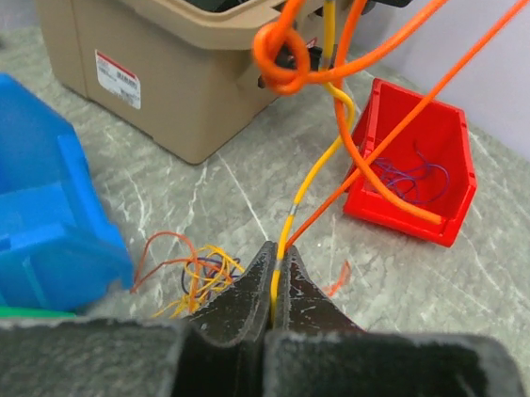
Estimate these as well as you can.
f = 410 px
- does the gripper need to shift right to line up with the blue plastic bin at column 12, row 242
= no
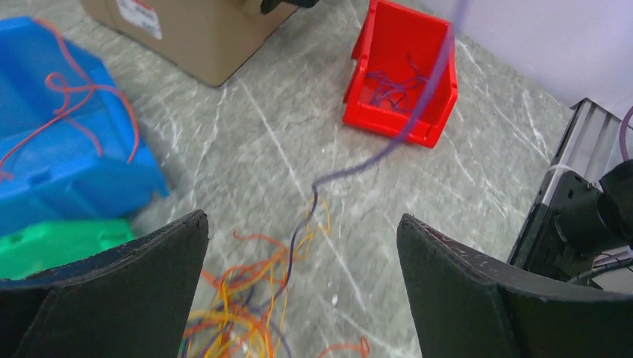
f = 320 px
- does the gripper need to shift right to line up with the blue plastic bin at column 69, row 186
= no
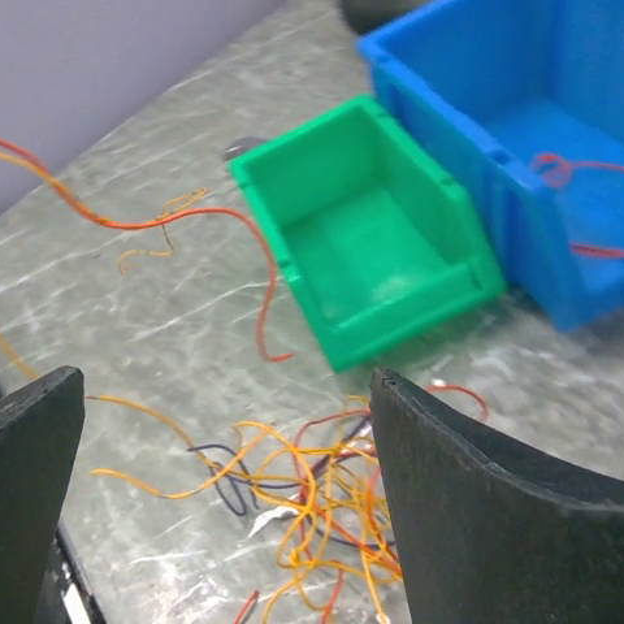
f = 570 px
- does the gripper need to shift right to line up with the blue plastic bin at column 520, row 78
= yes
